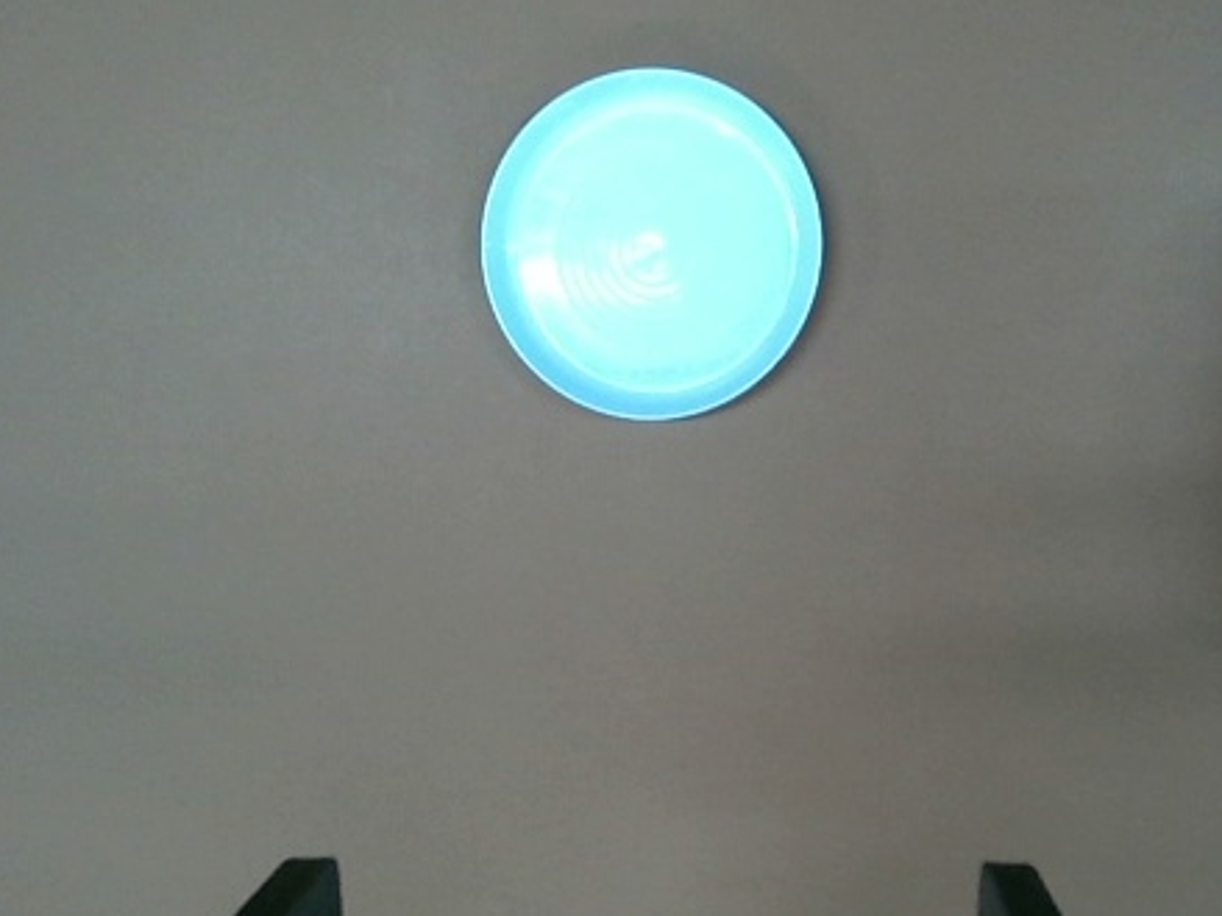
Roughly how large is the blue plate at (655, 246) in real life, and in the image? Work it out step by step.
Actual span ≈ 18.5 cm
Edges: (654, 70), (654, 419)
Apparent span = 419 - 70 = 349 px
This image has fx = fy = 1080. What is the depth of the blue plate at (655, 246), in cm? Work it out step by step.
Depth = focal length * actual span / apparent span = 1080 * 18.5 / 349 = 57.2 cm
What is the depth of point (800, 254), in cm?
57.8
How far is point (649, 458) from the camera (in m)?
0.613
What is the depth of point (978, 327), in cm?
58.9
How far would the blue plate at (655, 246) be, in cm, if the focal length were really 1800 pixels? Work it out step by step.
Depth = focal length * actual span / apparent span = 1800 * 18.5 / 349 = 95.4 cm
